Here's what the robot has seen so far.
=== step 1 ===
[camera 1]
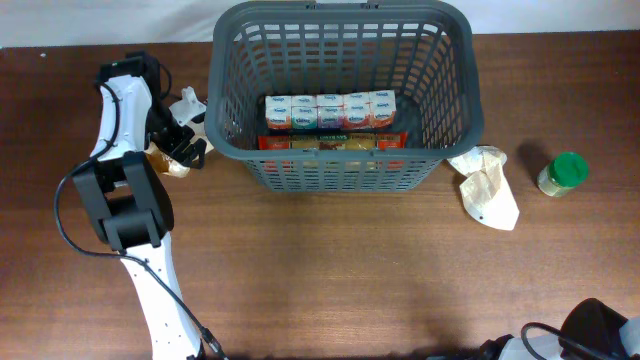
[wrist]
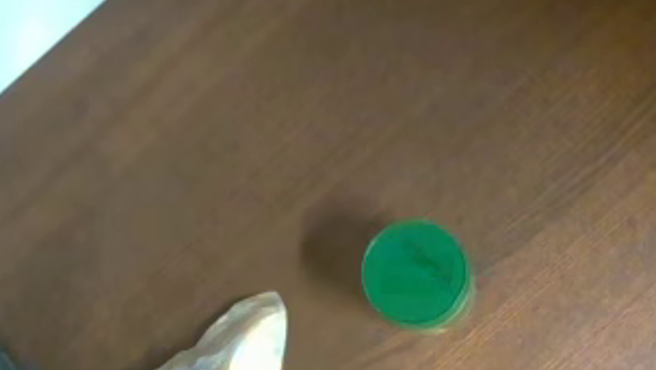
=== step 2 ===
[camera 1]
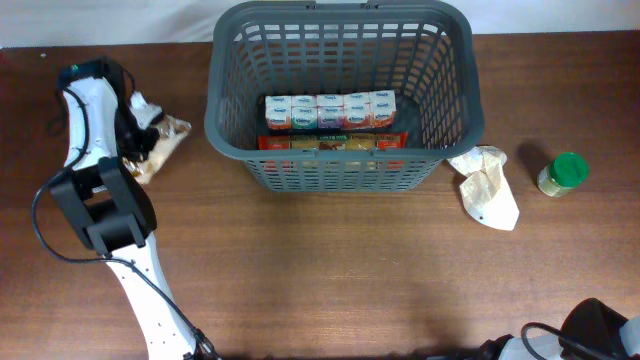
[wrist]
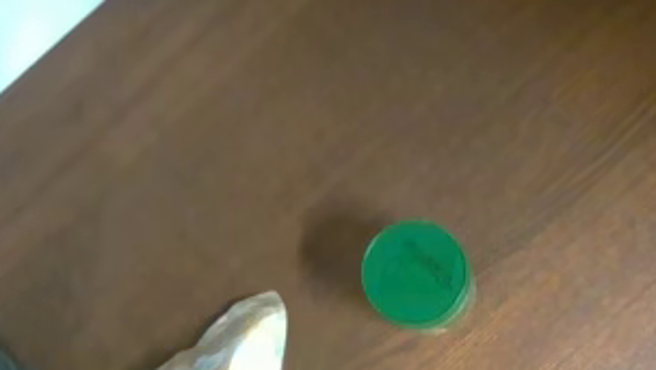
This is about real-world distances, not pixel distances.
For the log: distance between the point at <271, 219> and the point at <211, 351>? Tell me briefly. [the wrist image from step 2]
4.5 inches
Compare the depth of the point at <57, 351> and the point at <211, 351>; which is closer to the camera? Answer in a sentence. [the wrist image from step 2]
It looks like the point at <211, 351> is nearer.
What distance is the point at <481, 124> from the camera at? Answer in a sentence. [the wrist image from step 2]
I'd estimate 21.0 inches.
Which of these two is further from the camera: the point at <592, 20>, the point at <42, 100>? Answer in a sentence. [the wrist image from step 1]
The point at <42, 100> is farther.
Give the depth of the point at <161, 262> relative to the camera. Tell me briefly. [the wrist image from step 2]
Roughly 22.5 inches.
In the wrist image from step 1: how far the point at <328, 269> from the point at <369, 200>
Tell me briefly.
Approximately 2.4 inches.
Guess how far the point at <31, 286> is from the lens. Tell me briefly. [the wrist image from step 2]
Somewhere near 23.5 inches.
